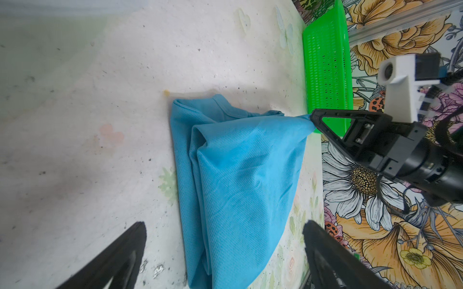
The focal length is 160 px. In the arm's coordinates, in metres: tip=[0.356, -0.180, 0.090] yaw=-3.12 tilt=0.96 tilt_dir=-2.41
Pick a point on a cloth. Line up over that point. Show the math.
Cloth: pixel (238, 149)
Where the gripper would land: (159, 205)
Error right in the picture ≈ 0.058 m
Error up in the picture ≈ 0.048 m
Picture right, in the arm's axes = (cos(yaw), sin(yaw)) = (cos(-3.12), sin(-3.12)) = (-1.000, -0.022)
Picture up, in the arm's axes = (-sin(yaw), cos(yaw)) = (0.022, -1.000)
Move = error right · picture right + error up · picture up = 0.058 · (-1.000, -0.022) + 0.048 · (0.022, -1.000) = (-0.057, -0.049) m
Target = tip + move = (0.356, -0.180) + (-0.057, -0.049) = (0.299, -0.229) m
Distance to move = √((-0.057)² + (-0.049)²) = 0.075 m
Already lined up (within 0.02 m)? 0.075 ≥ 0.02, so no
